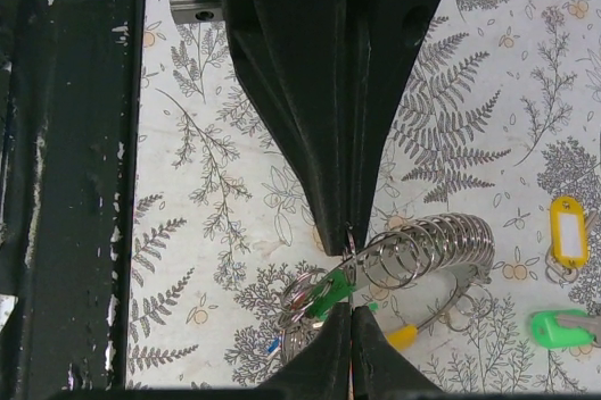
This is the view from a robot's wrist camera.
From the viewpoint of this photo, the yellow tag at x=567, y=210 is 285 mm away.
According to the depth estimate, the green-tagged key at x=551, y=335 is 259 mm from the camera.
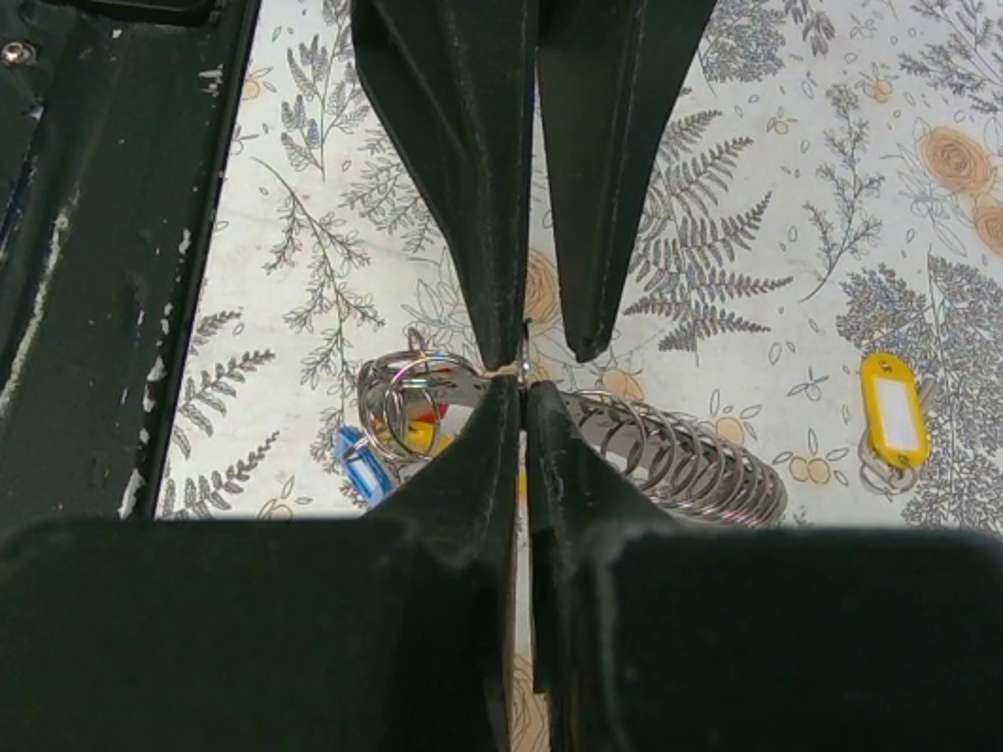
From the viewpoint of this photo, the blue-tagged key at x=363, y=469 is 240 mm away.
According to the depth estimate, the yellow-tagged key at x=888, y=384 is 292 mm from the camera.
